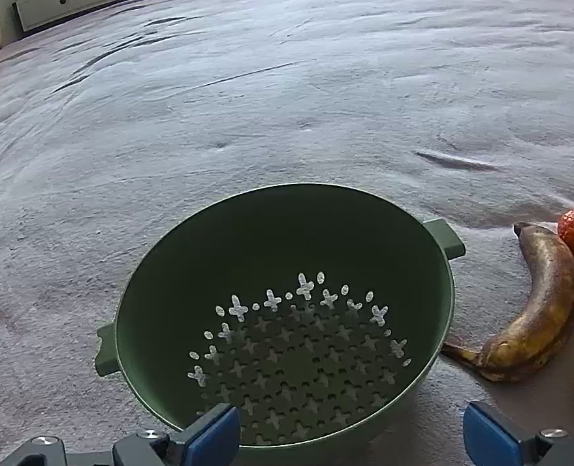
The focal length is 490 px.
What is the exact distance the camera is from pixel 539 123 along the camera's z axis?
51.8 centimetres

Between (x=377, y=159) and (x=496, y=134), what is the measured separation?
14.4 centimetres

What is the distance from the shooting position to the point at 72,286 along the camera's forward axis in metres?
0.418

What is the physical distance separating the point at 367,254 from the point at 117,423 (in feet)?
0.694

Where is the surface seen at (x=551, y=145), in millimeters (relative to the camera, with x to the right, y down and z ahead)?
(288, -105, 480)

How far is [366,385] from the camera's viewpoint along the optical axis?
302 mm

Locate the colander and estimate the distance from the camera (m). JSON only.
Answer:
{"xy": [153, 277], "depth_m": 0.310}

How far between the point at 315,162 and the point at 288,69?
0.289 m

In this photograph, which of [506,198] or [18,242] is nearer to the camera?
[506,198]

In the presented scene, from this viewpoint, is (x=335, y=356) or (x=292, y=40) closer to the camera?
(x=335, y=356)

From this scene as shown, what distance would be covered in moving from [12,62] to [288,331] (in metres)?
1.350

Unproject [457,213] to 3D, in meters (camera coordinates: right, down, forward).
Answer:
(0.151, -0.020, 0.417)

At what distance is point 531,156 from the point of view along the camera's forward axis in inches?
18.39

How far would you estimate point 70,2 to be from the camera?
1730mm

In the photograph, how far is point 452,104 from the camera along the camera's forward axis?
0.574 meters

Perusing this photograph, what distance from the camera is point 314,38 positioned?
0.841m

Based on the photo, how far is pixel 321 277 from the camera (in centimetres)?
36.7
